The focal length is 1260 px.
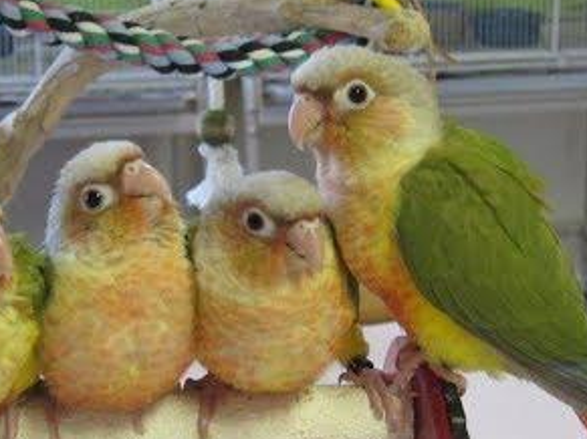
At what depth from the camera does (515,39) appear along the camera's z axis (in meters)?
1.64

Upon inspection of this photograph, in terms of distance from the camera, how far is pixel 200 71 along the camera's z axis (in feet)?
2.38

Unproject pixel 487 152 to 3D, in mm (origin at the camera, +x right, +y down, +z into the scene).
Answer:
(93, -32, 612)

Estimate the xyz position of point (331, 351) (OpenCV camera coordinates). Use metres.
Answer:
(0.02, 0.06, 0.61)

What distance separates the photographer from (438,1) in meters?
1.65

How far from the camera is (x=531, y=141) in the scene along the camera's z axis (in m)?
1.96

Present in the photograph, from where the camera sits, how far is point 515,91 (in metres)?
1.62

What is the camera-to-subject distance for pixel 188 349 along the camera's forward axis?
23.8 inches

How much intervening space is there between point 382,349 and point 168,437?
44cm

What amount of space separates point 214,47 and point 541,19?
3.30 ft

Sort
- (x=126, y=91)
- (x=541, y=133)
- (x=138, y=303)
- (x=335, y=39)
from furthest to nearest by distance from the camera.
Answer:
(x=541, y=133) > (x=126, y=91) > (x=335, y=39) > (x=138, y=303)

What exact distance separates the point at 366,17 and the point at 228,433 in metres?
0.24

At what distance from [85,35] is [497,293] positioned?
0.28 m

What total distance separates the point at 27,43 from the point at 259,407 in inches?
41.9

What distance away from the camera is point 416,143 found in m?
0.60

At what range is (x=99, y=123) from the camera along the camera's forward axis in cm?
159

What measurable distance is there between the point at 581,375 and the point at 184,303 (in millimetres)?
193

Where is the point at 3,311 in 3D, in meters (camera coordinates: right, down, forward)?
(-0.13, 0.04, 0.57)

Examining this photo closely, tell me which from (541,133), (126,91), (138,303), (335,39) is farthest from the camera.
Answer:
(541,133)

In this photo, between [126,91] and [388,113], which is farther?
[126,91]

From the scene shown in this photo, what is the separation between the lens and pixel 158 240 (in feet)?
1.93

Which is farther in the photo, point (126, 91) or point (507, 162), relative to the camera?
point (126, 91)

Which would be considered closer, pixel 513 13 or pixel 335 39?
pixel 335 39
